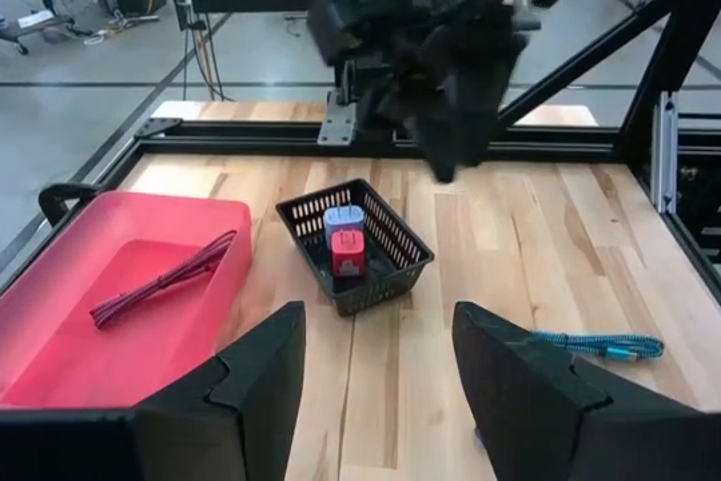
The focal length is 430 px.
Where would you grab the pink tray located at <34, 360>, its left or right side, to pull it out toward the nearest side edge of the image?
Left
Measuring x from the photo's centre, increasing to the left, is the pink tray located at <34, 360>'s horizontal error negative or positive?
Positive
